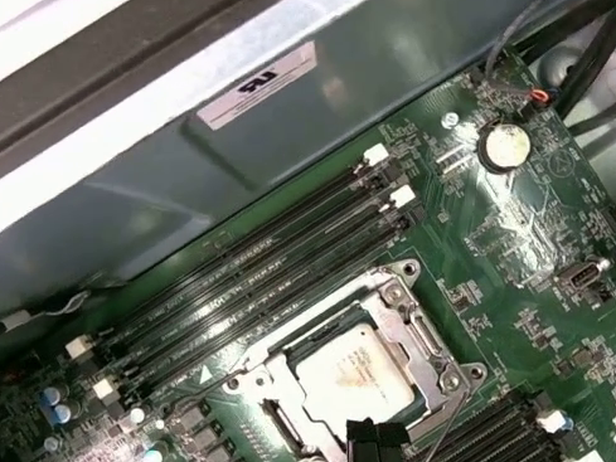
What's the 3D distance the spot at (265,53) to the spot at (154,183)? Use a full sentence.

Taking depth into account, the spot at (265,53) and the spot at (154,183) are 6.9 cm apart.

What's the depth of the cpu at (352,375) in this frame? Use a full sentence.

The camera sees the cpu at (352,375) at a depth of 21.2 cm.

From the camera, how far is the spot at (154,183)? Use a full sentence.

The spot at (154,183) appears at a camera distance of 13.6 cm.

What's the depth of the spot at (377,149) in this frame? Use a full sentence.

The scene depth at the spot at (377,149) is 20.6 cm.

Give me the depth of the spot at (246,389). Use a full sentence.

In this image, the depth of the spot at (246,389) is roughly 22.2 cm.

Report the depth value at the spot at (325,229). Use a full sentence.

Relative to the camera, the spot at (325,229) sits at a depth of 22.2 cm.

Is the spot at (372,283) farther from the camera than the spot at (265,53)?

Yes.

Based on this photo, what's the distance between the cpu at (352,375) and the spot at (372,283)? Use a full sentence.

Between the cpu at (352,375) and the spot at (372,283), the distance is 4.1 cm.

